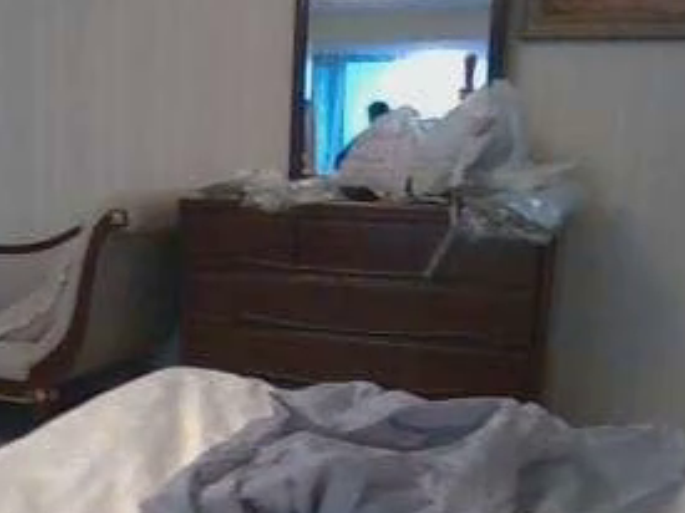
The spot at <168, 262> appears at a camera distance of 11.2 ft.
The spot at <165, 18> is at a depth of 12.1 ft.
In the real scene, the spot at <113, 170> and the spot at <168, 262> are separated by 1.9 ft, point to point.
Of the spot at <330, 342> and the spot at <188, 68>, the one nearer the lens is the spot at <330, 342>.
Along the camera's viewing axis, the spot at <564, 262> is 11.1 ft out.
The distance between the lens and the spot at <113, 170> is 12.4 ft.
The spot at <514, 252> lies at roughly 9.5 ft from the camera.
